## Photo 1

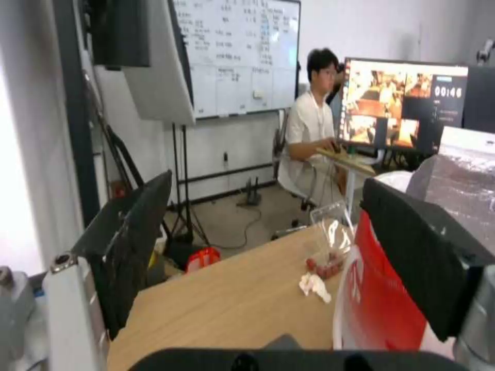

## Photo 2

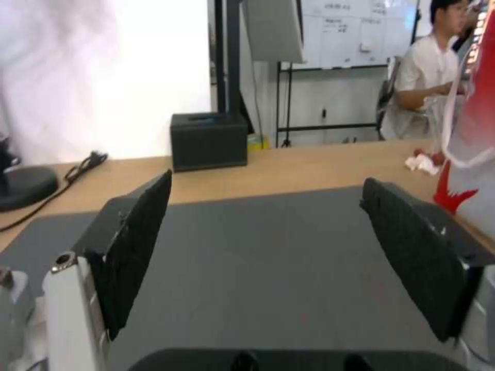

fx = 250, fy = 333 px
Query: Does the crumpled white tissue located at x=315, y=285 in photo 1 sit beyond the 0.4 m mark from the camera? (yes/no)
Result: Yes.
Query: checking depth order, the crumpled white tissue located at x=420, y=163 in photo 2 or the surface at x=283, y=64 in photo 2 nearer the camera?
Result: The crumpled white tissue located at x=420, y=163 in photo 2.
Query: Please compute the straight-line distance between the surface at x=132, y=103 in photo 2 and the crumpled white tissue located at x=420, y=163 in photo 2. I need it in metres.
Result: 0.82 m.
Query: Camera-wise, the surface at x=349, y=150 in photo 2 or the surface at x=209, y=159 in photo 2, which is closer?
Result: The surface at x=209, y=159 in photo 2.
